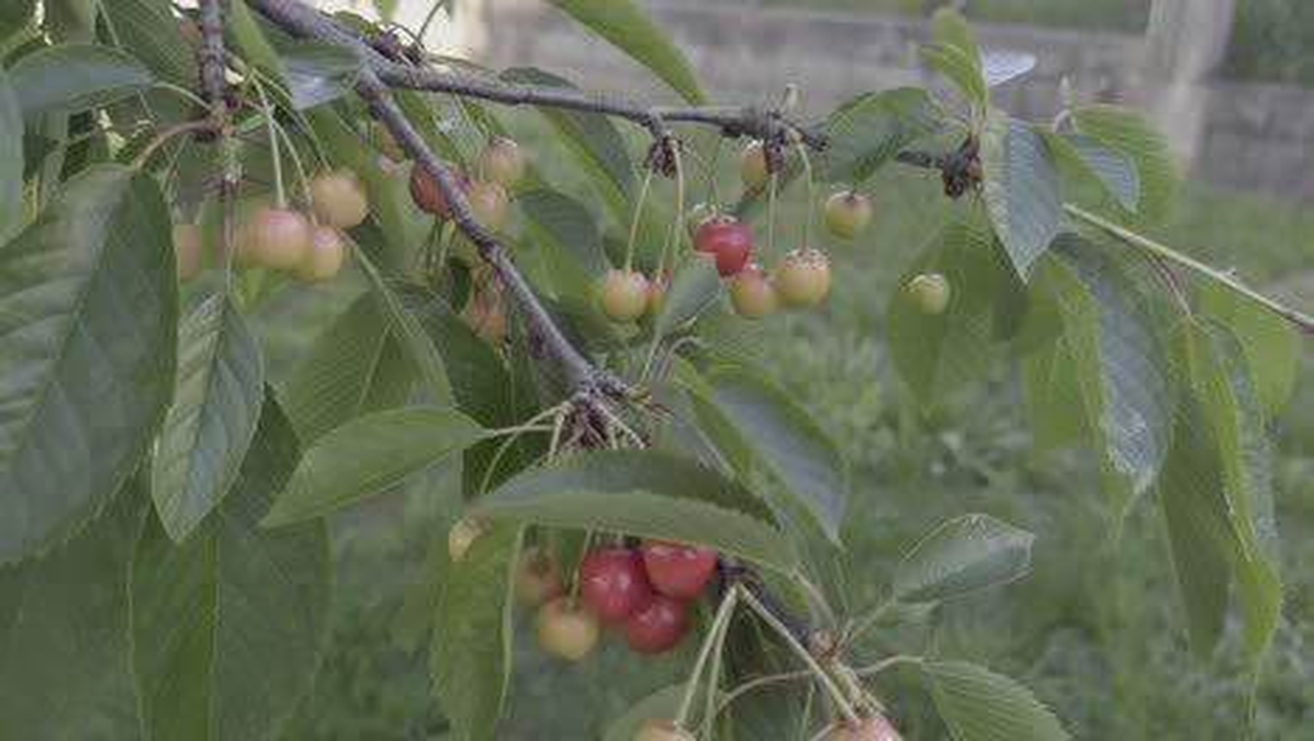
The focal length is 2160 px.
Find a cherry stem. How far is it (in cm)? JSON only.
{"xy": [706, 655], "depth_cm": 55.3}
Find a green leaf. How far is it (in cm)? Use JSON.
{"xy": [1236, 478], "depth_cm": 64.9}
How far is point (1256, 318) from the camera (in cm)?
76.2
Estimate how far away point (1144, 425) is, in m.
0.653
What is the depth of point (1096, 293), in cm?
67.9
